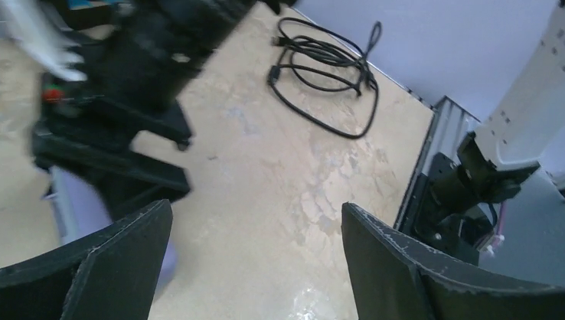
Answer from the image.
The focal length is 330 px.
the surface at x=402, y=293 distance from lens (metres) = 0.081
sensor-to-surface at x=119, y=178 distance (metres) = 0.208
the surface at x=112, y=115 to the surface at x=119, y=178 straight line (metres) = 0.045
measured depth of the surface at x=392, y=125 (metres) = 0.609
